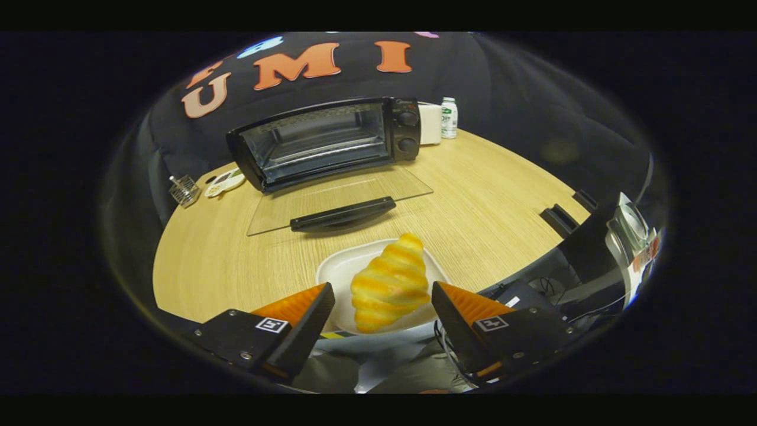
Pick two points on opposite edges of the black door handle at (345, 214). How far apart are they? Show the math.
Physical span ≈ 13.6 cm
Opposite edges: (290, 228), (395, 203)
Span in pixels = √((395 - 290)² + (228 - 203)²) = 108 px
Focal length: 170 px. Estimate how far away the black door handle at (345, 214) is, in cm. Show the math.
Distance from the camera = focal length × physical span / span in pixels = 170 × 13.6 / 108 = 21.4 cm
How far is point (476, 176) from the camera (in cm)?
25.9
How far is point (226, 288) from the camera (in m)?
0.168
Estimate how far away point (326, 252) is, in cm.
19.8
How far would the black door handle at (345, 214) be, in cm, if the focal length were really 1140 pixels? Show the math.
Distance from the camera = focal length × physical span / span in pixels = 1140 × 13.6 / 108 = 143.6 cm
